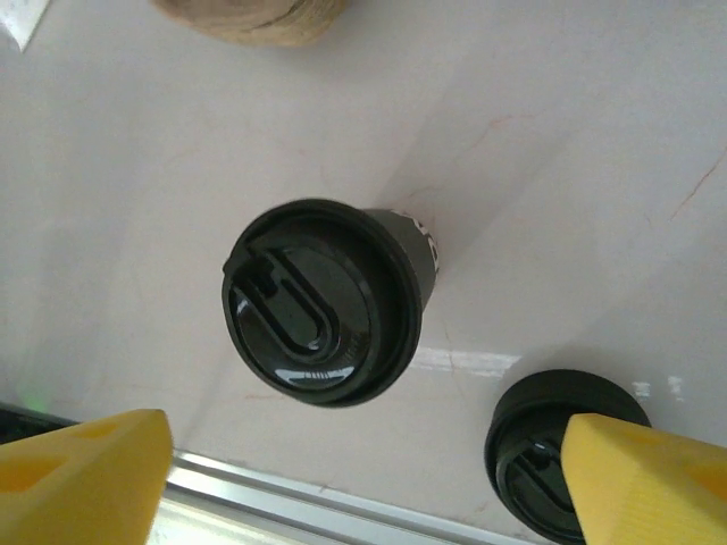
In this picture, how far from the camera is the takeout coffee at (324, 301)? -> 16.9cm
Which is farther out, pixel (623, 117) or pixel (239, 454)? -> pixel (239, 454)
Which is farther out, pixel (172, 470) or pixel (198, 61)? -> pixel (172, 470)
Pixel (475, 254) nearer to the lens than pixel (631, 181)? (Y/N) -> N
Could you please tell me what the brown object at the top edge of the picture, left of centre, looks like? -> It looks like a roll of tan-brown twine or cord, partly out of view.
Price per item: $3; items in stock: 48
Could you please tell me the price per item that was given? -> $3 per item
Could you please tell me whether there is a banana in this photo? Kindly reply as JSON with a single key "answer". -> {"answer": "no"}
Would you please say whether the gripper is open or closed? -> The gripper is open, with its two yellow fingers spread apart.
